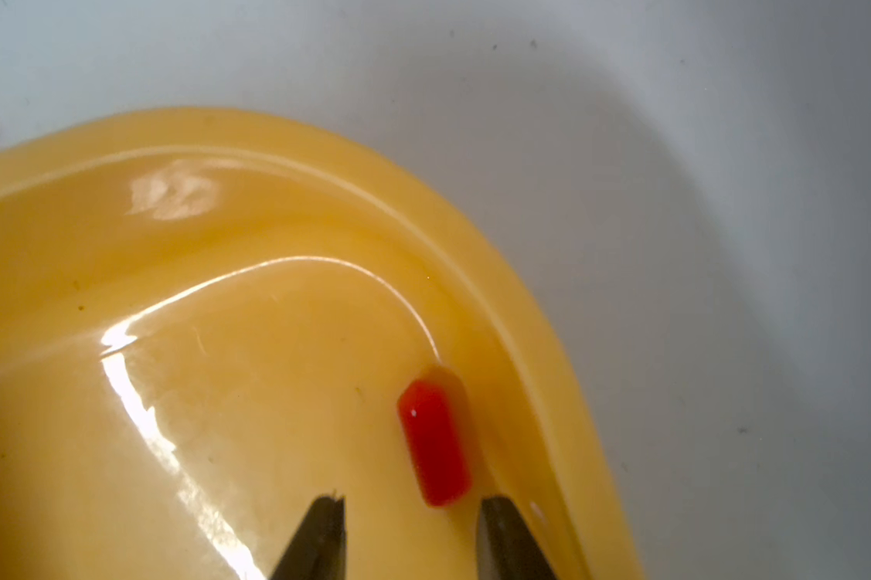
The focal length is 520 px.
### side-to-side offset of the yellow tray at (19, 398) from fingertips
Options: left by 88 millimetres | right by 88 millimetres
left by 88 millimetres

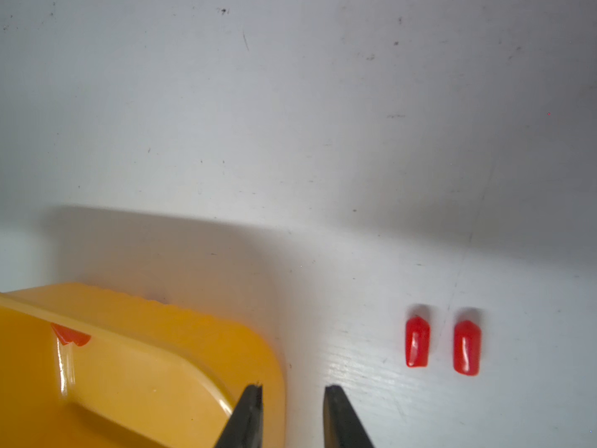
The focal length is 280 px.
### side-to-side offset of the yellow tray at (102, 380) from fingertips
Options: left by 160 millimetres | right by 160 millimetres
left by 160 millimetres

